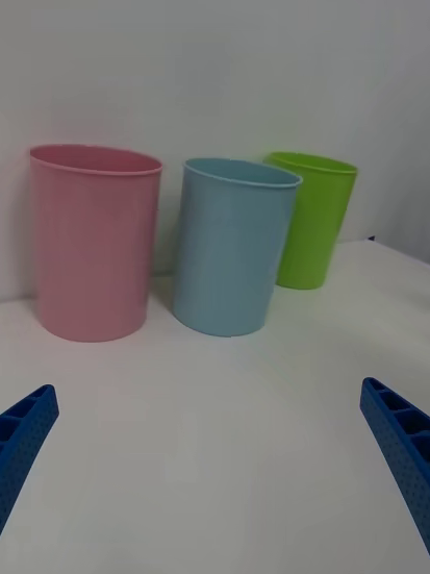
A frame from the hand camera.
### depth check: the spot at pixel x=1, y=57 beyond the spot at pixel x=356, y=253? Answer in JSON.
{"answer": false}

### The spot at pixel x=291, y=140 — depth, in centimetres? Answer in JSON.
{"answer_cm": 75.0}

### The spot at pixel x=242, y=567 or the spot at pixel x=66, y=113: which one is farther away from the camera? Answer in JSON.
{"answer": "spot at pixel x=66, y=113"}

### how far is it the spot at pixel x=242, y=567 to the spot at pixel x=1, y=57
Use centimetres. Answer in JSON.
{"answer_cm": 54.1}

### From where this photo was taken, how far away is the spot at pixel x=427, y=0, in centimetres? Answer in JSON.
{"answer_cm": 79.7}

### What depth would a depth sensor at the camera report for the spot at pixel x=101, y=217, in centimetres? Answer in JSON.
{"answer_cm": 43.8}

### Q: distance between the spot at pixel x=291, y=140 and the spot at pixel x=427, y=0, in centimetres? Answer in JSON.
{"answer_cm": 41.3}

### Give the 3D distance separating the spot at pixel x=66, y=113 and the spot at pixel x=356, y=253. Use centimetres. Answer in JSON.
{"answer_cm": 70.3}

